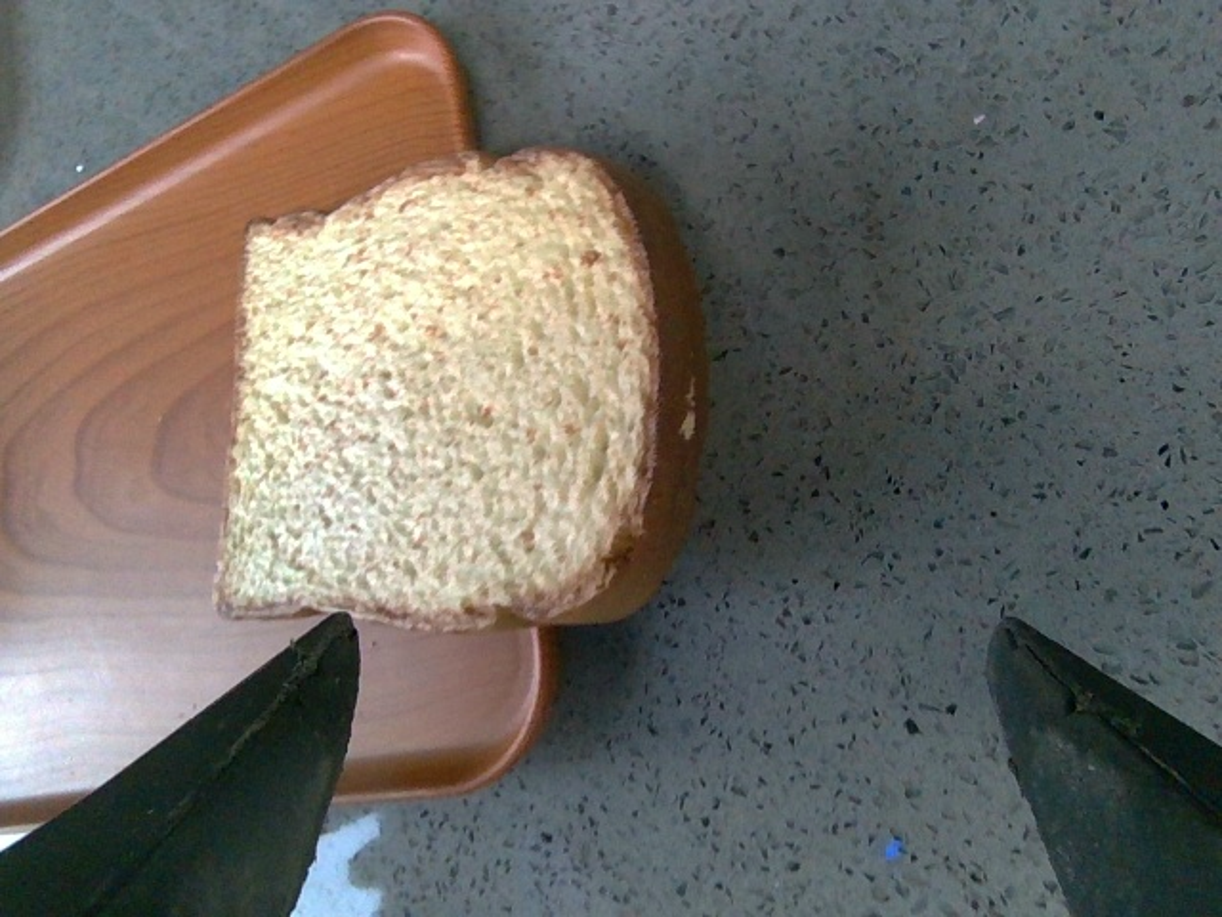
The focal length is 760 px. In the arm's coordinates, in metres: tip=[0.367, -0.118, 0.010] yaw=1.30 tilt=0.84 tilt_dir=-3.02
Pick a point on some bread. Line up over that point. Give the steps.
Bread: pixel (468, 415)
Where the gripper would land: (779, 644)
Gap right in the image ~ -0.058 m
Gap up in the image ~ 0.048 m
Image right, in the arm's axes = (cos(yaw), sin(yaw)) = (cos(1.30), sin(1.30)) = (0.267, 0.964)
Image up, in the arm's axes = (-sin(yaw), cos(yaw)) = (-0.964, 0.267)
Move = gap right * image right + gap up * image up = -0.058 * (0.267, 0.964) + 0.048 * (-0.964, 0.267) = (-0.062, -0.043) m
Target = tip + move = (0.367, -0.118) + (-0.062, -0.043) = (0.305, -0.161) m
Distance to move = sqrt((-0.062)**2 + (-0.043)**2) = 0.075 m
Already lined up (within 0.02 m)? 0.075 >= 0.02, so no
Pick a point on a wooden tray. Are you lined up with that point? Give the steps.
Wooden tray: pixel (121, 272)
Where the gripper would land: (779, 644)
Gap right in the image ~ -0.230 m
Gap up in the image ~ 0.129 m
Image right, in the arm's axes = (cos(yaw), sin(yaw)) = (cos(1.30), sin(1.30)) = (0.267, 0.964)
Image up, in the arm's axes = (-sin(yaw), cos(yaw)) = (-0.964, 0.267)
Move = gap right * image right + gap up * image up = -0.230 * (0.267, 0.964) + 0.129 * (-0.964, 0.267) = (-0.186, -0.187) m
Target = tip + move = (0.367, -0.118) + (-0.186, -0.187) = (0.181, -0.305) m
Distance to move = sqrt((-0.186)**2 + (-0.187)**2) = 0.264 m
Lined up (within 0.02 m)? 0.264 >= 0.02, so no
